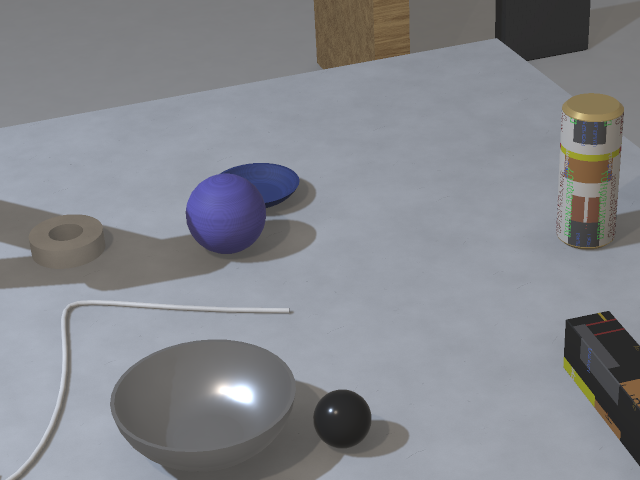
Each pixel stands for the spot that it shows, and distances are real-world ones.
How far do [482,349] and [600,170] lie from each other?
0.204m

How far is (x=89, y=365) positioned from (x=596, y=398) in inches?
15.93

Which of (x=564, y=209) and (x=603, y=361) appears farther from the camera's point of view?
(x=564, y=209)

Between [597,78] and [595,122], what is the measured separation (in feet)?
6.971

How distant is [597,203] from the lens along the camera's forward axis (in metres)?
1.166

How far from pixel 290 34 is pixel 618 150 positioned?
8.050 feet

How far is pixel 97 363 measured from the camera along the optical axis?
1.078m

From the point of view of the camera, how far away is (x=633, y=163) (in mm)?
1335

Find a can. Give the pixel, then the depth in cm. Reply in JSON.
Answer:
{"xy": [589, 170], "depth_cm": 114.9}

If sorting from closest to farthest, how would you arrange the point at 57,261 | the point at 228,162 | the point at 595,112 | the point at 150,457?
the point at 150,457, the point at 595,112, the point at 57,261, the point at 228,162

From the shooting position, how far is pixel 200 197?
1.182m

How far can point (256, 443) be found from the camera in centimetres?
91.9

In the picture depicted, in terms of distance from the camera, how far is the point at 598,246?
3.900 ft

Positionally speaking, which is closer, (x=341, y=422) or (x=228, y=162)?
(x=341, y=422)

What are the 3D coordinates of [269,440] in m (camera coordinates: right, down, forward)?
(-0.036, 0.142, 0.933)

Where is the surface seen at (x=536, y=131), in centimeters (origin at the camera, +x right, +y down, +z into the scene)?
(23.1, -11.6, 140.9)

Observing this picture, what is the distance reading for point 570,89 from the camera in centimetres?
313.8

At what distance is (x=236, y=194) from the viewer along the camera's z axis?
117.8 cm
